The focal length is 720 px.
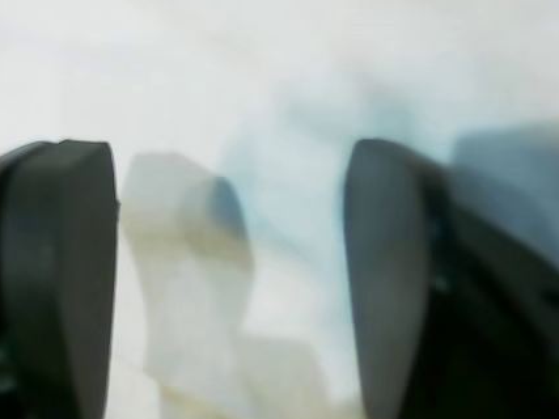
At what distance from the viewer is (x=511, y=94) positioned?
0.358 feet

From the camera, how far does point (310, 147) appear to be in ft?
0.41

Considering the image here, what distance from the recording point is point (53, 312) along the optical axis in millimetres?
81

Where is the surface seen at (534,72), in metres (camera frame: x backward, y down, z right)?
(-0.107, -0.020, 0.038)

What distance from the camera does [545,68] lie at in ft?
0.35

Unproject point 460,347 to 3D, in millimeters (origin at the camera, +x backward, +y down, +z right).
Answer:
(-81, 16, 20)

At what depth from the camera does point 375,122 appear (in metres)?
0.12

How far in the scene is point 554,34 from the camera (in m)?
0.10

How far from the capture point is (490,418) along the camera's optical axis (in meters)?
0.08

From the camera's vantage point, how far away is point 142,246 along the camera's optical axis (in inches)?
5.75

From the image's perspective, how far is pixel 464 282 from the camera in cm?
8.0

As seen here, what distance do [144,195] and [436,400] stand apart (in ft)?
0.25

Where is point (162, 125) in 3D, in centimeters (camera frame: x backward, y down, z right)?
(-13.9, -1.6, -2.3)
